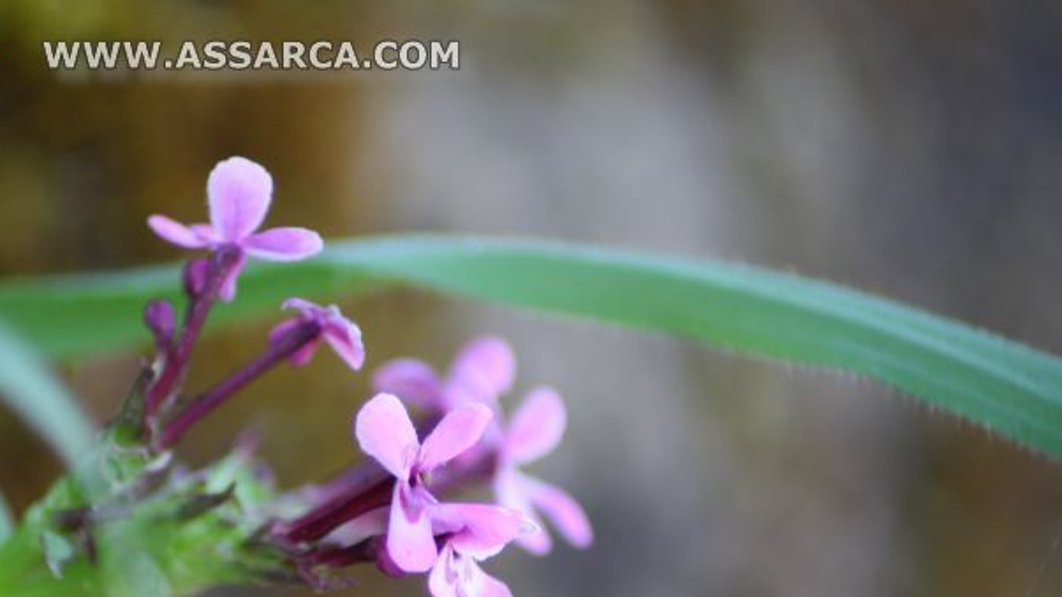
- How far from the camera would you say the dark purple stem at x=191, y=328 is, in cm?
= 13
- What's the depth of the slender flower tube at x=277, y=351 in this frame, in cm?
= 13
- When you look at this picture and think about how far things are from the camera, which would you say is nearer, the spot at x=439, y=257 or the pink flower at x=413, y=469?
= pink flower at x=413, y=469
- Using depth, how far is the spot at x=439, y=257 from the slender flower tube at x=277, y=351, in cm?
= 2
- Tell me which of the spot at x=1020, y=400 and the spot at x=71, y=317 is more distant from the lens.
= spot at x=71, y=317
